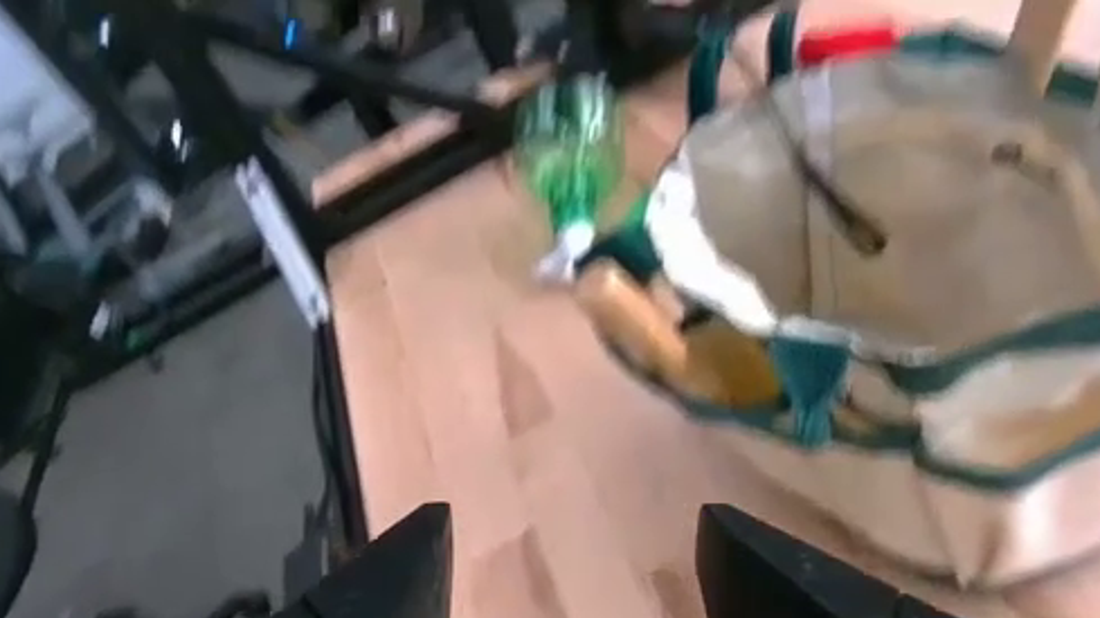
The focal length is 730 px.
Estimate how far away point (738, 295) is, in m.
0.271
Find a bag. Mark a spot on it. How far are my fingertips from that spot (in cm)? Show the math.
Where the fingertips would meet: at (588, 528), depth ≈ 10.9 cm
Bag: at (950, 385), depth ≈ 20.9 cm
Forward = object depth - fingertip depth = 20.9 - 10.9 = 10.0 cm
Right of the fingertips ≈ 11.5 cm
Down from the fingertips ≈ -2.4 cm
Total distance = √(forward² + right² + down²) = √(10.0² + 11.5² + (-2.4)²) = 15.4 cm
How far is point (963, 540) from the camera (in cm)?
25.2
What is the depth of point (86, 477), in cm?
231.7
